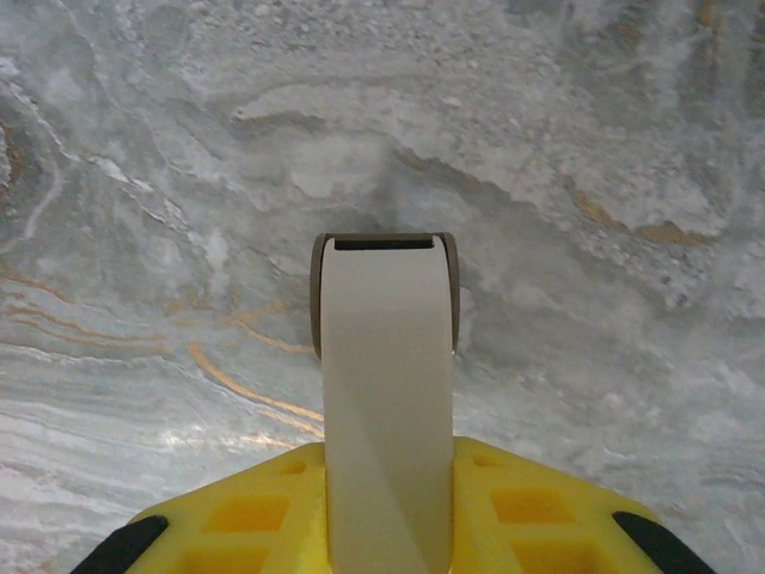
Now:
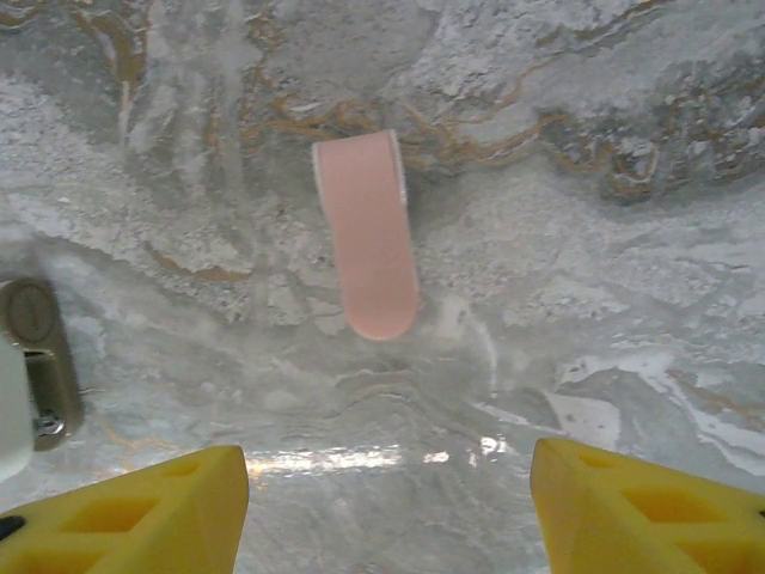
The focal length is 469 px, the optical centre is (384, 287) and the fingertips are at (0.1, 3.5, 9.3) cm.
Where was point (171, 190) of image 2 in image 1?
[624, 96]
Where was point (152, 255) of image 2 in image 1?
[572, 197]
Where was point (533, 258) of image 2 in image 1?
out of view
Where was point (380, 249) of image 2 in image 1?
out of view
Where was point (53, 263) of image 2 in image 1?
[416, 200]
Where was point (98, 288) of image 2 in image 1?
[479, 243]
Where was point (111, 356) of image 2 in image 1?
[478, 347]
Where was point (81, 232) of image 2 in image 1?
[470, 154]
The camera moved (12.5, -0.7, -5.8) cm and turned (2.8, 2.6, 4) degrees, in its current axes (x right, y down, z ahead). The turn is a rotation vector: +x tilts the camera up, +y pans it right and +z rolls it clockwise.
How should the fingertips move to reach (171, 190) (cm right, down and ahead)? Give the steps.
In image 1: (624, 96)
Lens distortion: small
Corrected for the turn = (624, 96) rotated by (-2.8, -2.6, -4) degrees = (581, 111)
Shift in x = 581 - 171 = 410 px
Pixels from centre = 581 - 384 = 197 px
Depth = (focal length * move right - pixels from centre * move ahead) / shift = (469 * 12.5 - 197 * (-5.8)) / 410 = (5862.5 - (-1142.6)) / 410 = 7005.1 / 410 = 17.1 cm
Right of the camera = (x - centre x) * depth / focal length = (171 - 384) * 17.1 / 469 = -7.8 cm
Down from the camera = (y - centre y) * depth / focal length = (190 - 287) * 17.1 / 469 = -3.5 cm
Offset = (right, down, depth) - fingertips = (-7.8, -3.5, 17.1) - (0.1, 3.5, 9.3) = (-7.9, -7.0, 7.8) cm
If I closed now, would that point be between the fingertips? no
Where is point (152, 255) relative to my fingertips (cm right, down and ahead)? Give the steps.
In image 1: (572, 197)
Lens distortion: small
Corrected for the turn = (572, 197) rotated by (-2.8, -2.6, -4) degrees = (541, 210)
Shift in x = 541 - 152 = 389 px
Pixels from centre = 541 - 384 = 157 px
Depth = (focal length * move right - pixels from centre * move ahead) / shift = (469 * 12.5 - 157 * (-5.8)) / 389 = (5862.5 - (-910.6)) / 389 = 6773.1 / 389 = 17.4 cm
Right of the camera = (x - centre x) * depth / focal length = (152 - 384) * 17.4 / 469 = -8.6 cm
Down from the camera = (y - centre y) * depth / focal length = (255 - 287) * 17.4 / 469 = -1.2 cm
Offset = (right, down, depth) - fingertips = (-8.6, -1.2, 17.4) - (0.1, 3.5, 9.3) = (-8.7, -4.7, 8.1) cm
If I closed now, would that point be between the fingertips? no
